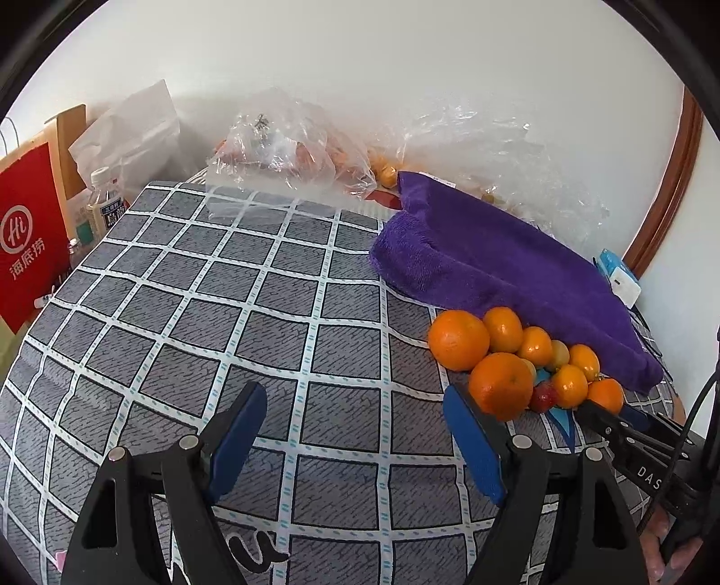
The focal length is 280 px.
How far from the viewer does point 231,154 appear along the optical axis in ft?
0.773

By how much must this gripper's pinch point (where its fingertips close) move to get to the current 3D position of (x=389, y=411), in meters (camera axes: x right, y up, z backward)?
(0.017, -0.015, -0.003)

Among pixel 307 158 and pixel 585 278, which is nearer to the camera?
pixel 307 158

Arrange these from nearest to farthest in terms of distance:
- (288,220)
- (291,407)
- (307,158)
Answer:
(291,407)
(288,220)
(307,158)

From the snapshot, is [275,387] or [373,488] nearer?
[373,488]

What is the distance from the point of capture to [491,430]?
0.075m

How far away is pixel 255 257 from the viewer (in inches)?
7.68

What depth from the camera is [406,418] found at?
13.3 centimetres

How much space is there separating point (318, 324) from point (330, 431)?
0.066 meters

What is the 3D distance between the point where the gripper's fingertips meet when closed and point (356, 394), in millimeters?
10

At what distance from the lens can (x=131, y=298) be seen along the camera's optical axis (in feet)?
0.452

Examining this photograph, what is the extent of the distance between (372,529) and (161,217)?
0.278 m

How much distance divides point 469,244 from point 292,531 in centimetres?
30.5

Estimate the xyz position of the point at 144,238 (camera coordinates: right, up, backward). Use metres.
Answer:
(-0.179, 0.063, -0.178)

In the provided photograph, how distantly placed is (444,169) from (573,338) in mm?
310

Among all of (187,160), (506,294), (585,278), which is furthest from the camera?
(187,160)

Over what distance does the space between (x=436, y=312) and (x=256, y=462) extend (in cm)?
15.9

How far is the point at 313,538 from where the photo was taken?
83mm

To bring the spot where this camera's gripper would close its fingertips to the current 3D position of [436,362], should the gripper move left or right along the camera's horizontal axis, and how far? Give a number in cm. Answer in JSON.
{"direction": "right", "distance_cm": 5.1}

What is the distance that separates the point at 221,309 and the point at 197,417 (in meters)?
0.070

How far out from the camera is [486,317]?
0.186 m

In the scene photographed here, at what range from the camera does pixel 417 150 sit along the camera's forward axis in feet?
1.181

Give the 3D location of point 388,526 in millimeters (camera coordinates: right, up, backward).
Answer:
(14, -93, -93)

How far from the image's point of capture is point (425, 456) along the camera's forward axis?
121mm

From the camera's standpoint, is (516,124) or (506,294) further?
(516,124)

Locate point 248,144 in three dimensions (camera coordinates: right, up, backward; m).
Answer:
(-0.118, 0.185, -0.246)

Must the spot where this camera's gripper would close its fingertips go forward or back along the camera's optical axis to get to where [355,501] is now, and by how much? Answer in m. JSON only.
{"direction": "back", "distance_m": 0.031}
